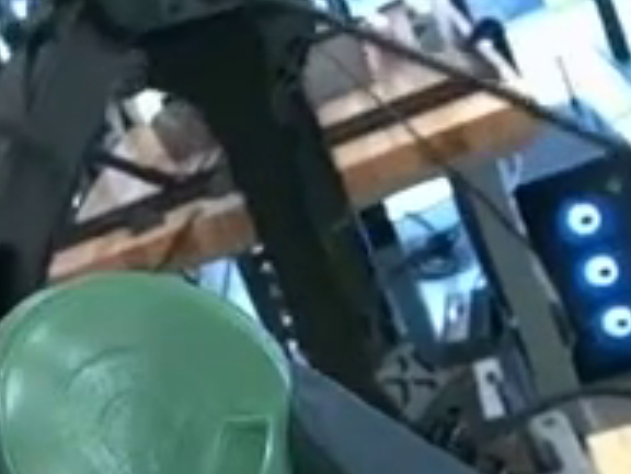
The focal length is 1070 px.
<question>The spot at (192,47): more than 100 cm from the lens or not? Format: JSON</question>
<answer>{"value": false}</answer>
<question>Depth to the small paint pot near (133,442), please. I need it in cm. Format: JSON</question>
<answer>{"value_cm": 9.0}</answer>
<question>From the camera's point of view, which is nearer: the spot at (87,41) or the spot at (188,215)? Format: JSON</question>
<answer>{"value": "spot at (87,41)"}</answer>
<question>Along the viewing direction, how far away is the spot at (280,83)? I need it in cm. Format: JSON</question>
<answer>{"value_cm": 51.8}</answer>
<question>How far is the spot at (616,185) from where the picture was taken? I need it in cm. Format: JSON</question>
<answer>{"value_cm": 230.2}</answer>
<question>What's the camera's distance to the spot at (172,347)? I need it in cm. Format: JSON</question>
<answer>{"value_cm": 9.6}</answer>
